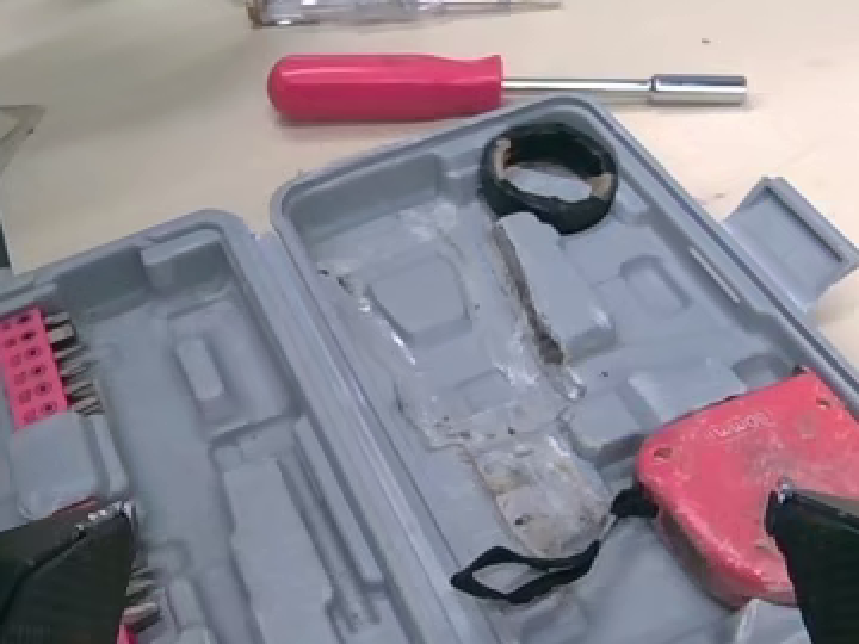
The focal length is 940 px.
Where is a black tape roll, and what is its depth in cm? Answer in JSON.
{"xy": [552, 141], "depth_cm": 32.2}
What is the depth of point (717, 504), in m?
0.229
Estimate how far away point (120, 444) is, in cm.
27.1
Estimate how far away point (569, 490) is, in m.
0.252
